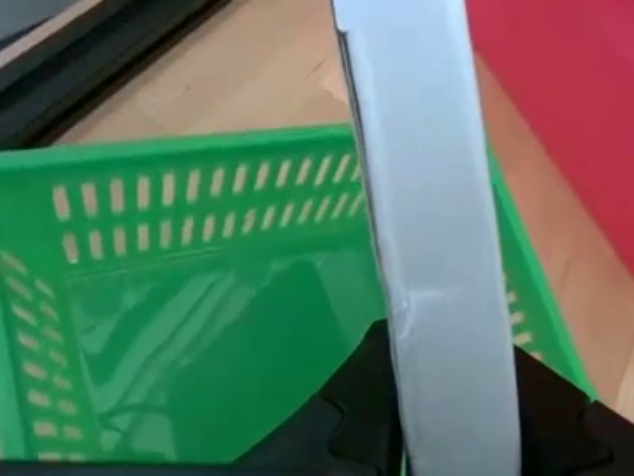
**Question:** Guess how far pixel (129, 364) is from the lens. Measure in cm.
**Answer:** Roughly 18.0 centimeters

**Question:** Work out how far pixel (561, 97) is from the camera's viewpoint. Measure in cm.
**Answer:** Roughly 26.2 centimeters

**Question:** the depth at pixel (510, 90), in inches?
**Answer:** Roughly 11.3 inches

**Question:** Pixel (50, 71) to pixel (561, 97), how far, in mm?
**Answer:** Roughly 215 millimeters

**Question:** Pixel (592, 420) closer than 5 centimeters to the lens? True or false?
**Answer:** False

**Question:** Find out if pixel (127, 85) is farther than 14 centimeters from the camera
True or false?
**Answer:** True

